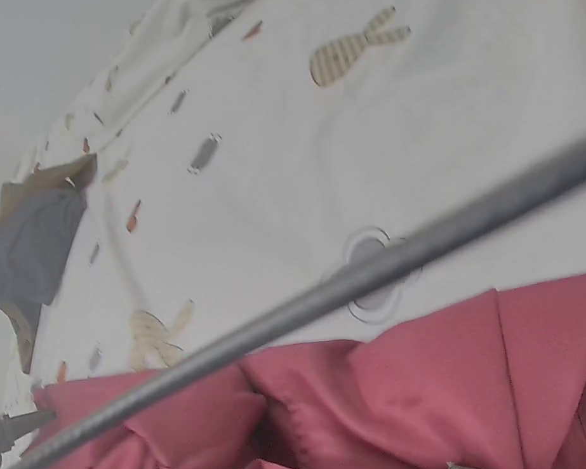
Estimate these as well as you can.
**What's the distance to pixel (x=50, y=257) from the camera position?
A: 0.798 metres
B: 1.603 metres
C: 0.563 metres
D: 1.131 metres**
C

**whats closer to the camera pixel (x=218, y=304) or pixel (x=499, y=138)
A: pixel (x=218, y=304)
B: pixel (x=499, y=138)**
B

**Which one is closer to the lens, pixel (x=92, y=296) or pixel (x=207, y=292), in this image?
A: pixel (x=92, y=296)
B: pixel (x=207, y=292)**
B

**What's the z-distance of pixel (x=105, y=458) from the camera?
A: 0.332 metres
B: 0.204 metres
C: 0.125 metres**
C

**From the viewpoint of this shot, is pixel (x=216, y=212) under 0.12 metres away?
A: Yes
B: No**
B

